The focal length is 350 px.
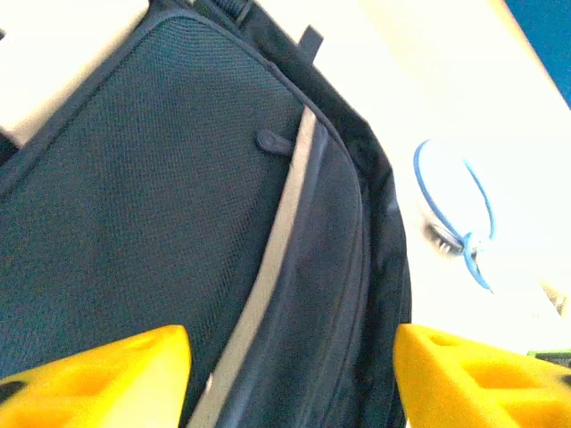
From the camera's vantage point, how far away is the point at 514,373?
6.8 cm

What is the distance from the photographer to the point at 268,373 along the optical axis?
0.525 feet

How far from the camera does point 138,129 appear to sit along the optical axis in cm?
16.6

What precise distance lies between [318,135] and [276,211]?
2.49 inches

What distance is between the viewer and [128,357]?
7.3cm

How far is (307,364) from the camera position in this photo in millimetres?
173

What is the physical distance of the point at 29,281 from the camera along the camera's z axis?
0.12 meters

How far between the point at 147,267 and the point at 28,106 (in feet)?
0.28

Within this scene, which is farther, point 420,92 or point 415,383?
point 420,92

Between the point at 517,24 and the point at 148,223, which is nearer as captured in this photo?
the point at 148,223

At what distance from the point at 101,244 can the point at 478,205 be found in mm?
499

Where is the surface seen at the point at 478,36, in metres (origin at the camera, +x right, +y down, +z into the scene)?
(0.271, -0.248, 0.489)

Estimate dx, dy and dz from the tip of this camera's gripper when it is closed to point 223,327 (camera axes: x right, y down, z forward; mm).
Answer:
(-30, 18, 65)

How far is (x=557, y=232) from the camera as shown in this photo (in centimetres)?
54.6

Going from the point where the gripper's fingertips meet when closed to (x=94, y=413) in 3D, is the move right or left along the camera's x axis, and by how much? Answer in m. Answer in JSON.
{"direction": "left", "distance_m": 0.032}

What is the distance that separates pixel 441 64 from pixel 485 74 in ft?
0.21

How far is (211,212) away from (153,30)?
0.348 ft

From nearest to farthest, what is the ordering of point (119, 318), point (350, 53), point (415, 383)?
1. point (415, 383)
2. point (119, 318)
3. point (350, 53)

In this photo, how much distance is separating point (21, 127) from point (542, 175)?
623mm

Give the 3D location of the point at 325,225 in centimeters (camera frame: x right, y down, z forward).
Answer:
(2.3, 0.8, 20.8)

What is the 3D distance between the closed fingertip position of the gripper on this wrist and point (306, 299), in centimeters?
9.2

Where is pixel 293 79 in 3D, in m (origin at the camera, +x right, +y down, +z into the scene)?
(0.006, -0.096, 0.253)

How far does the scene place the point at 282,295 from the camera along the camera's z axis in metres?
0.18

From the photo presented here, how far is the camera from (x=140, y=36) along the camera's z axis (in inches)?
7.21

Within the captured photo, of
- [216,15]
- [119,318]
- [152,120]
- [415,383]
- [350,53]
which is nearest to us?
[415,383]

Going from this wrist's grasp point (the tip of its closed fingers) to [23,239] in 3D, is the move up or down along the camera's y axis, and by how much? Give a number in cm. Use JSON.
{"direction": "up", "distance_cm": 2.5}

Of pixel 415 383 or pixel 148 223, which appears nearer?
pixel 415 383
